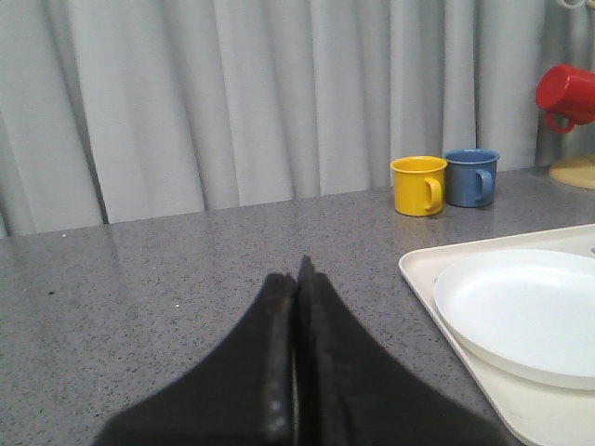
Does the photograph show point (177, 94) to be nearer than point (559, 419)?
No

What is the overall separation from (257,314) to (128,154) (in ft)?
2.179

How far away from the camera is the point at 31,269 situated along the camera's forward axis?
0.606 metres

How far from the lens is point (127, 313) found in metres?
0.481

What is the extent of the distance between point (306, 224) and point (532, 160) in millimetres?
438

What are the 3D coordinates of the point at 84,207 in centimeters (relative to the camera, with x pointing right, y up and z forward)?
(-33.9, -0.8, 72.7)

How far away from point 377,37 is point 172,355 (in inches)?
21.86

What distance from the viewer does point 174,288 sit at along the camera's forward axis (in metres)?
0.521

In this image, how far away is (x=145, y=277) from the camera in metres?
0.555

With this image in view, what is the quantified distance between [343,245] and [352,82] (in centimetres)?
28.3

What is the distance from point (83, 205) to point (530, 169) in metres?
0.750

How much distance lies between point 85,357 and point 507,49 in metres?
0.723

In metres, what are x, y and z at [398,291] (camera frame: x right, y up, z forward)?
(0.103, -0.091, 0.470)

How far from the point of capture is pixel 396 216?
659mm

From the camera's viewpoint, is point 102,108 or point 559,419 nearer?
point 559,419

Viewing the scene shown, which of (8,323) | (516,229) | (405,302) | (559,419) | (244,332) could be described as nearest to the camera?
(244,332)

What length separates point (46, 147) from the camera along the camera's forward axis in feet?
2.253

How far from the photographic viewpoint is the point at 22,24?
0.634 m

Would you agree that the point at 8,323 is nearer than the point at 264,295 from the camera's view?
No

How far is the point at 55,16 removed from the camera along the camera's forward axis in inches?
25.70

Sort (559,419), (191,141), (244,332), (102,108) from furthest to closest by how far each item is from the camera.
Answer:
(191,141), (102,108), (559,419), (244,332)

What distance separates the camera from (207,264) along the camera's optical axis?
0.571 metres

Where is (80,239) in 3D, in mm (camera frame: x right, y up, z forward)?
(-329, -56, 693)
